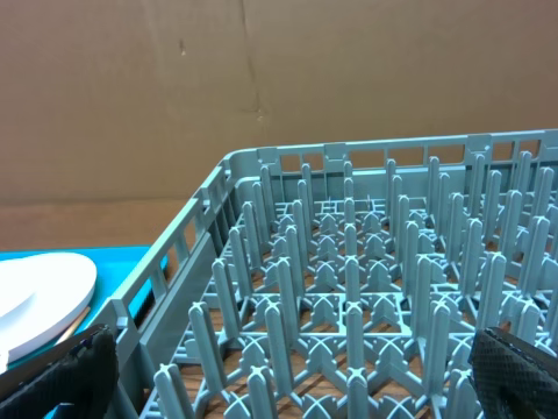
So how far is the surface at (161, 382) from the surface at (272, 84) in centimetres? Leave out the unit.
45.0
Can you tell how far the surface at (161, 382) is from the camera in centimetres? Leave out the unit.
23.0
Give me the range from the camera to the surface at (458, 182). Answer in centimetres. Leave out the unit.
49.3
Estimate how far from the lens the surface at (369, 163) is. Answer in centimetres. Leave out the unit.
55.0
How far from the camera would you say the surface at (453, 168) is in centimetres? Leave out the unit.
48.9
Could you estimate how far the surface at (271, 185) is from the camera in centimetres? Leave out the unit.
53.4
